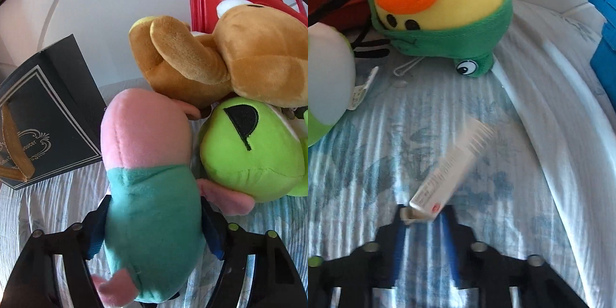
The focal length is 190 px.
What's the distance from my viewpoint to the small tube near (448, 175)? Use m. 0.111
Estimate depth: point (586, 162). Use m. 0.139
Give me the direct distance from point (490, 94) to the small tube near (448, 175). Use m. 0.076
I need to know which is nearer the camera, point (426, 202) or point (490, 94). point (426, 202)
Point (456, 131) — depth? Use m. 0.134
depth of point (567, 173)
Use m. 0.131
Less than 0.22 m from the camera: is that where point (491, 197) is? yes
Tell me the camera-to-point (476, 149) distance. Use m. 0.122
